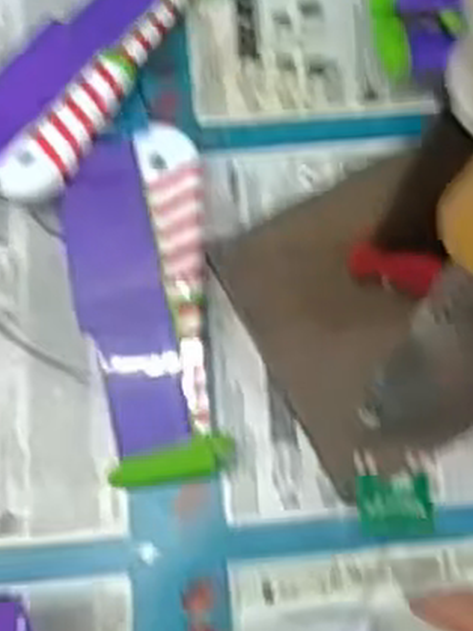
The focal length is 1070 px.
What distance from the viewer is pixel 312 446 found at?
379 mm

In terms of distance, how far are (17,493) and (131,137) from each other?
12.9 centimetres

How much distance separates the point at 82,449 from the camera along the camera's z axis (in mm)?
382

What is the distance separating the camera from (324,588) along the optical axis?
14.72 inches

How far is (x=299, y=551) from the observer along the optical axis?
14.76 inches

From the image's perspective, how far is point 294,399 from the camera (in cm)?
37.7

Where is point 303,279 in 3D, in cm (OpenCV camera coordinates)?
(2.3, -1.3, 37.0)

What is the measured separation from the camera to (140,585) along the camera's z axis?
37.2 centimetres

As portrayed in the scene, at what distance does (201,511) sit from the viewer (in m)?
0.38

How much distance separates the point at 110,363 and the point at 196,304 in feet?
0.12

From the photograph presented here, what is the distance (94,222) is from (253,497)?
111 millimetres

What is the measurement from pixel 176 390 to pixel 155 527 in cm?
4.6

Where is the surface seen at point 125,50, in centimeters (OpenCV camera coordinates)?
(-4.2, -9.9, 39.1)

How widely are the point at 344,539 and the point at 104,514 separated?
0.268 ft

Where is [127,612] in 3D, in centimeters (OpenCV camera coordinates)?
(-3.6, 9.6, 37.0)

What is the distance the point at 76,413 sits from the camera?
38.3 centimetres

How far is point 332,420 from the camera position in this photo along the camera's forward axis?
1.224ft

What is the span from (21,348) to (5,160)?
6.7 centimetres
